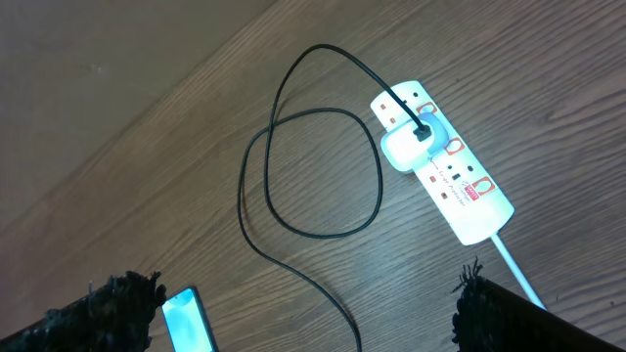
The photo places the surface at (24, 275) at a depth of 27.5 inches.
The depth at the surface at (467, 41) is 15.6 inches.
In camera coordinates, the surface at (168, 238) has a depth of 21.5 inches.
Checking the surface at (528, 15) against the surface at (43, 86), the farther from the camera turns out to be the surface at (43, 86).
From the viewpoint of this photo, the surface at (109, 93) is 21.4 inches away.
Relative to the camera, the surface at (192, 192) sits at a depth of 21.2 inches.
